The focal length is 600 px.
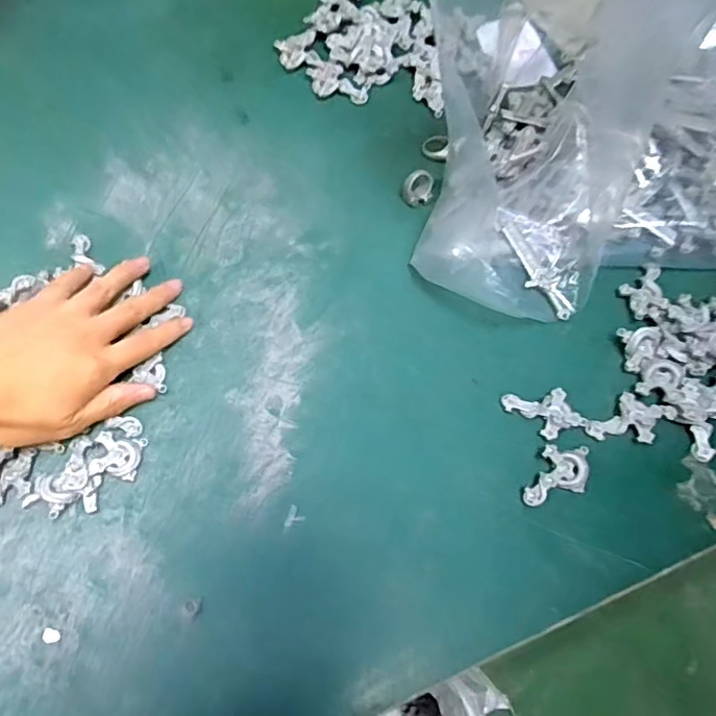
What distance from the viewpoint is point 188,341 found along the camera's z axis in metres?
0.40

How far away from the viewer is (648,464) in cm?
38.5

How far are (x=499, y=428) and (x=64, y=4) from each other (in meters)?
0.49

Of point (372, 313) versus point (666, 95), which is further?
point (666, 95)

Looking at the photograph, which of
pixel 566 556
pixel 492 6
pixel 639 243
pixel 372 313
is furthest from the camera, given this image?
pixel 492 6

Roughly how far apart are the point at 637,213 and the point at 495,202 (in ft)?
0.32

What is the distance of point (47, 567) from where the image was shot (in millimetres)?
321

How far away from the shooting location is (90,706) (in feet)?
0.95

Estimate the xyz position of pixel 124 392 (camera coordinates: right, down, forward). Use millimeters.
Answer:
(-142, 22, 356)

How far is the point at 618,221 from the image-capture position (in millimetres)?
453

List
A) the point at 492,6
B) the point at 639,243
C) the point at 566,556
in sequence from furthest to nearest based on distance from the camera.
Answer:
the point at 492,6, the point at 639,243, the point at 566,556

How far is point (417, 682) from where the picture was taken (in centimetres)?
31.0

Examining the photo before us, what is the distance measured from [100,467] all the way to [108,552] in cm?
5.1

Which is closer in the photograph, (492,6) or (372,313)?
(372,313)

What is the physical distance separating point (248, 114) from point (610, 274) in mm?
295

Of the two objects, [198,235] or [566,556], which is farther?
[198,235]

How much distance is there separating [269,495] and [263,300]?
0.449 feet

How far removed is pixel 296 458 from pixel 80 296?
0.548 feet

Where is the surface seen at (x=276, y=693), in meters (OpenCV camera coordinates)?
(-0.043, 0.180, 0.300)

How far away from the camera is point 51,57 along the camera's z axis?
49.2cm

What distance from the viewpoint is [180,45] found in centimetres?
51.3

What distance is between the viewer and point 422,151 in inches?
19.42

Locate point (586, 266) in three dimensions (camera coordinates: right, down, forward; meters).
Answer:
(0.154, -0.059, 0.442)
